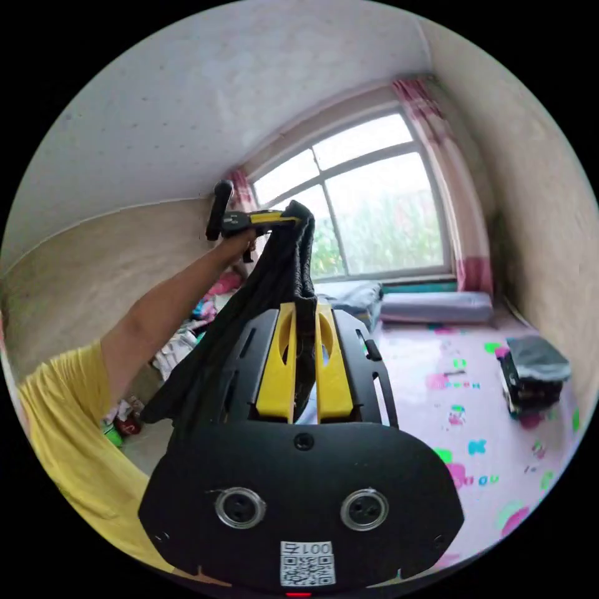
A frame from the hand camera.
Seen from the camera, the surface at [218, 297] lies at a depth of 2.39 m.
